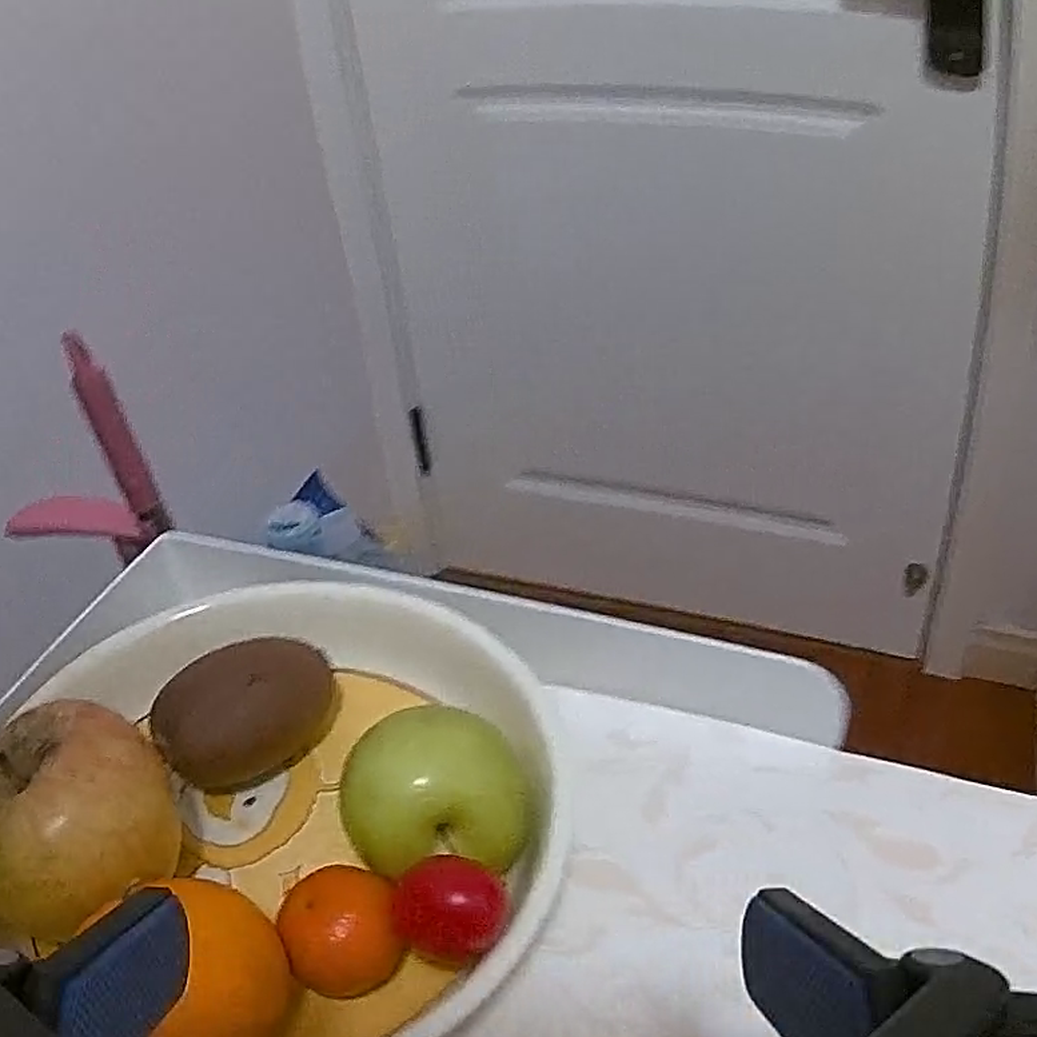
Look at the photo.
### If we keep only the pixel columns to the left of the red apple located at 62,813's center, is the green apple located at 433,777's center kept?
no

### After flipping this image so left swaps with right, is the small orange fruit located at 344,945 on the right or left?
right

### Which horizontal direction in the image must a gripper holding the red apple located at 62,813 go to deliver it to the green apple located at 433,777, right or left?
right

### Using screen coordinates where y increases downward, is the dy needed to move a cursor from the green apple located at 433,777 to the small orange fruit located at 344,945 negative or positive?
positive

